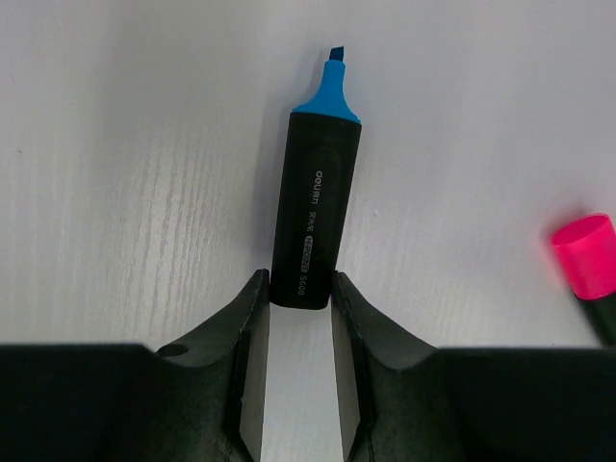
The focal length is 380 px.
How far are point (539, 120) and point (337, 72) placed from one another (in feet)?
0.320

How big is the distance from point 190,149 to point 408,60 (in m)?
0.097

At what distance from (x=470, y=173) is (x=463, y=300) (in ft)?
0.195

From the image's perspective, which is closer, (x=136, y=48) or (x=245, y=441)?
(x=245, y=441)

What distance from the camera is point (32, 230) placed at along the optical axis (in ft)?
0.480

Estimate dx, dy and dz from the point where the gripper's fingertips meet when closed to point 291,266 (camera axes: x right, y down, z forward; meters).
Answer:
(-0.005, -0.007, -0.008)

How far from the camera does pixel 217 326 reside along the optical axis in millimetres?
91

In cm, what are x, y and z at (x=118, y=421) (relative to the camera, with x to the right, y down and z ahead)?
(-1.6, 1.6, 3.1)

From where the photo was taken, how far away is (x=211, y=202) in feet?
0.504

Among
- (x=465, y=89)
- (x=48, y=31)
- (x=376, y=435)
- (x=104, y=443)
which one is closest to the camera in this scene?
(x=104, y=443)

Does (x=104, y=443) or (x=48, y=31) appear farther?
(x=48, y=31)

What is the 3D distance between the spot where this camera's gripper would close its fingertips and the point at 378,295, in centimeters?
4.1

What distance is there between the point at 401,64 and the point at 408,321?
11.3 cm

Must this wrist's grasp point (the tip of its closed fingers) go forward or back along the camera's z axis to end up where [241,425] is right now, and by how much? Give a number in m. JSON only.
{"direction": "back", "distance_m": 0.082}

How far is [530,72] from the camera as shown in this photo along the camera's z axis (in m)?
0.162

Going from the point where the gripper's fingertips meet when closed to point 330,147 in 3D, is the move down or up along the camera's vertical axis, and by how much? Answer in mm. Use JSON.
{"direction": "up", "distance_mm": 50}

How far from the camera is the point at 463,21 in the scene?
0.154m

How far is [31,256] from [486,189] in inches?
7.66

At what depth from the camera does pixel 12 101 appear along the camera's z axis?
13.8 cm

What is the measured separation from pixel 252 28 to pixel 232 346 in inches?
4.84

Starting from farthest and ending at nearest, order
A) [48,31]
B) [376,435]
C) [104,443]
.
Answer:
[48,31] → [376,435] → [104,443]

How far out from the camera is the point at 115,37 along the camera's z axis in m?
0.138

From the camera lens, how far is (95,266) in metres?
0.152

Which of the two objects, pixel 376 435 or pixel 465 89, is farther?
pixel 465 89

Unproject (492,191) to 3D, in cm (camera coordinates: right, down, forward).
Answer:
(8.3, -2.0, 16.9)

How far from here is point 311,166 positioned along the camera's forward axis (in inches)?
5.31

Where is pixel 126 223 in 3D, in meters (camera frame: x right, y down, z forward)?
(-0.074, -0.004, 0.151)
